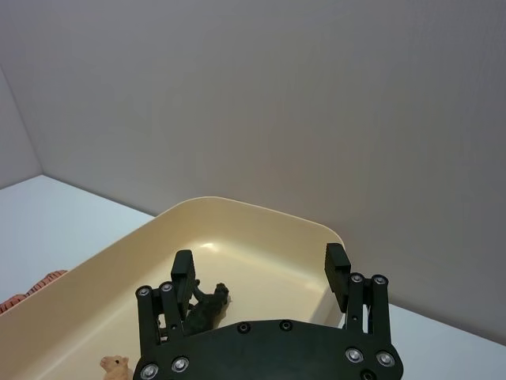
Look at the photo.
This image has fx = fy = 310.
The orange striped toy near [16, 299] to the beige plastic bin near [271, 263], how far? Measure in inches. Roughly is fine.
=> approximately 12 inches
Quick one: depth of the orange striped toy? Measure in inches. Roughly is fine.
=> approximately 13 inches
